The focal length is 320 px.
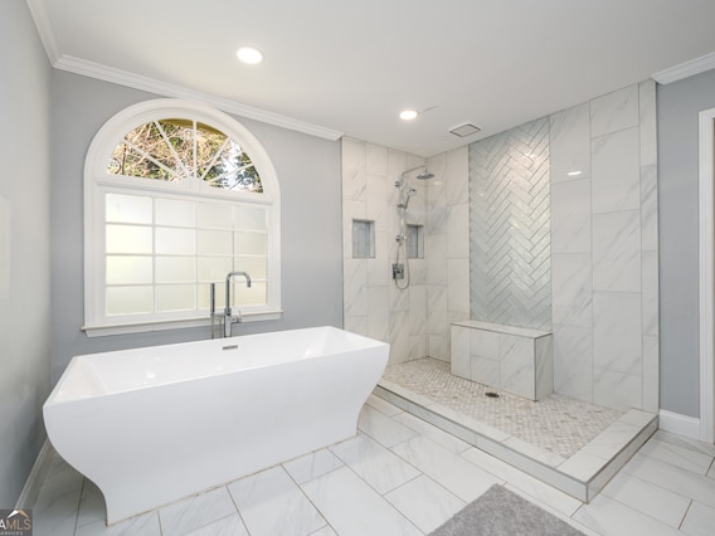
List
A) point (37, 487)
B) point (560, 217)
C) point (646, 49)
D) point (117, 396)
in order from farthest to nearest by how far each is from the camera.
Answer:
point (560, 217) → point (646, 49) → point (37, 487) → point (117, 396)

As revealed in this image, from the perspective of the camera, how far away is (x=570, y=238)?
2823 mm

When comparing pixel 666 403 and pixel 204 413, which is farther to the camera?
pixel 666 403

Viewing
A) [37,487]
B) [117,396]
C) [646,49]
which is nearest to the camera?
[117,396]

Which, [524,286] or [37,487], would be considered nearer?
[37,487]

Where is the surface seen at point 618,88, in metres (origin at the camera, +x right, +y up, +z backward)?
(2.07, 1.42, -2.53)

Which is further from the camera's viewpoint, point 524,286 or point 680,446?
point 524,286

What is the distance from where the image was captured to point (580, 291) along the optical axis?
277 centimetres

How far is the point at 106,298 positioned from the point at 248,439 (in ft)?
4.80

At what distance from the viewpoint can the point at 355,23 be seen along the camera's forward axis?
1.84m

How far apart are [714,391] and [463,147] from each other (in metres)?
2.95

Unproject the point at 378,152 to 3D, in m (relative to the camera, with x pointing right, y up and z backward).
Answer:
(0.24, 1.33, -3.68)

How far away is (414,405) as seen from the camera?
2.65 meters

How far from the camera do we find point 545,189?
2.98 m

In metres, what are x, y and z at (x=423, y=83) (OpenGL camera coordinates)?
(0.51, 1.42, -2.46)

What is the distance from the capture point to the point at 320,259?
324 cm

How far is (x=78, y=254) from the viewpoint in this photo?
7.03ft

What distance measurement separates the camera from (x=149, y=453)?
4.96 ft

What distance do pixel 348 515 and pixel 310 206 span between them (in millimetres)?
2475

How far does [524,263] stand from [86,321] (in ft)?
12.0

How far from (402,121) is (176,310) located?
8.68 feet

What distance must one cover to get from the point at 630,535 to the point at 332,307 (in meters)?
2.54

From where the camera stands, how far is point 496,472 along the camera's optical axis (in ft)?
6.25
